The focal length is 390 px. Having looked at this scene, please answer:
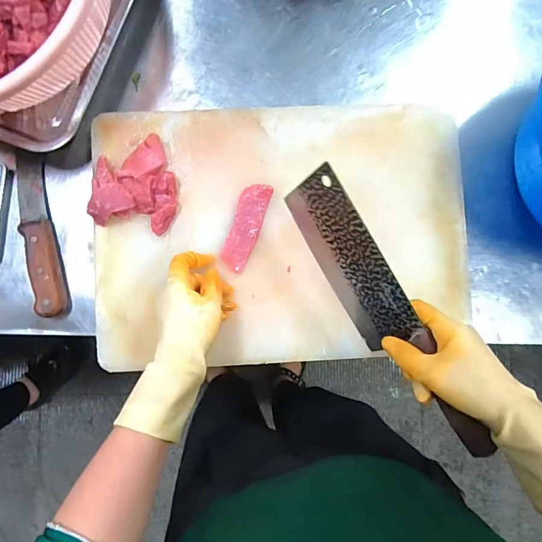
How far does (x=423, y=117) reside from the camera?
0.49m

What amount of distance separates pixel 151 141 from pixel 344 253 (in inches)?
10.22

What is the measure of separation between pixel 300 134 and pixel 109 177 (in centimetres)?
22.8

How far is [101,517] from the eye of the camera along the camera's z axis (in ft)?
0.92

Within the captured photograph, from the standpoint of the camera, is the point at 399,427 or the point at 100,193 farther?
the point at 399,427

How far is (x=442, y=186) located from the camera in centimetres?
47.8

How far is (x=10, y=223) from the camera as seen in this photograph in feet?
1.58

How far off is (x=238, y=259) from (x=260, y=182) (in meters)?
0.10

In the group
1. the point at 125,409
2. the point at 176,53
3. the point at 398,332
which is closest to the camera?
the point at 125,409

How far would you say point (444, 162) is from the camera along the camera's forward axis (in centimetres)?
47.8

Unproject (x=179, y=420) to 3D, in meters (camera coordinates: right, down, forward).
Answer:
(-0.081, 0.132, 0.344)

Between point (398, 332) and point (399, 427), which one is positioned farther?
point (399, 427)

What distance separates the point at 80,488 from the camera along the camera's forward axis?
296 mm

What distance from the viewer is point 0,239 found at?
1.548ft

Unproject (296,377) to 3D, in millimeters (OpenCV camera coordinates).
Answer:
(79, 329, 1203)

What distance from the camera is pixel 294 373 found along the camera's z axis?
47.22 inches

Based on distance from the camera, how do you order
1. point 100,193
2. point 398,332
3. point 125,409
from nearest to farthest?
point 125,409, point 398,332, point 100,193

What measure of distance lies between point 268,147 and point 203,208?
0.11 m

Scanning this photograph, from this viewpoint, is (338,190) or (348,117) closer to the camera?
(338,190)

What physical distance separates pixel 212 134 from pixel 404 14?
29.3 centimetres

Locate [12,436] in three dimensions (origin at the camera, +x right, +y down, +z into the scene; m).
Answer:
(-0.797, 0.512, 1.208)

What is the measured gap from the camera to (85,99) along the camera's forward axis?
44.9 cm

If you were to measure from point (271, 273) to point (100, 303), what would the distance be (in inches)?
8.03
